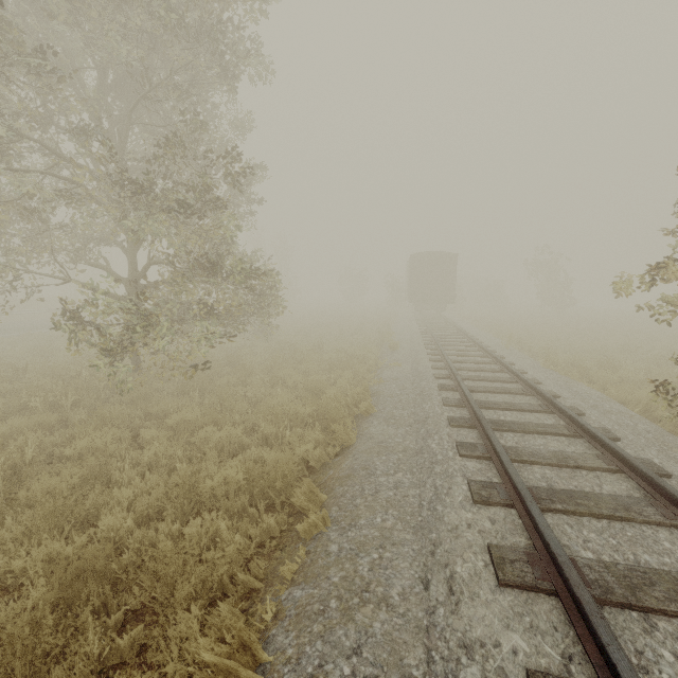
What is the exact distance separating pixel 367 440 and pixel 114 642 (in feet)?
12.2

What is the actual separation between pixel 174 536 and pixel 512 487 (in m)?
3.87

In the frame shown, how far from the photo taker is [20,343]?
14.6 metres

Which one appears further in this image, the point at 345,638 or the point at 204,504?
the point at 204,504

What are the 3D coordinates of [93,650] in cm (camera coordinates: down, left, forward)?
(237, 186, 257)

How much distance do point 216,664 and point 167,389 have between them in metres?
8.14

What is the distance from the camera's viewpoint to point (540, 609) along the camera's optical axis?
2471mm

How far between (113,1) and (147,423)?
871cm

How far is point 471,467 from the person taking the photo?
4402mm

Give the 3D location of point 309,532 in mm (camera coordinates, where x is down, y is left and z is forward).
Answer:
(2051, 309, 3596)

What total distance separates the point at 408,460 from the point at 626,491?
2.52 m

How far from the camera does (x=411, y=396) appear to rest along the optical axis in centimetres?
773

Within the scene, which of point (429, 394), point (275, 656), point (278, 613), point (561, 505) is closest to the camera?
point (275, 656)

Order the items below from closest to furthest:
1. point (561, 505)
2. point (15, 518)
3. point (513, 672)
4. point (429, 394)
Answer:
point (513, 672), point (561, 505), point (15, 518), point (429, 394)

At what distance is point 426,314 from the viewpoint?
29.7m

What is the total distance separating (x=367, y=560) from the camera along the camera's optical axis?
10.1 feet

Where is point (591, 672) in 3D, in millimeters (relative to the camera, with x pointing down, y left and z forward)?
(2033, -1542, 2068)

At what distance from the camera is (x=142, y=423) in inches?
275

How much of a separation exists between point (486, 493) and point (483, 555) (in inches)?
36.1

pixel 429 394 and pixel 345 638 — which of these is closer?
pixel 345 638

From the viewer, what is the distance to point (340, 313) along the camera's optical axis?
109 ft

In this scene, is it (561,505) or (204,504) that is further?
(204,504)
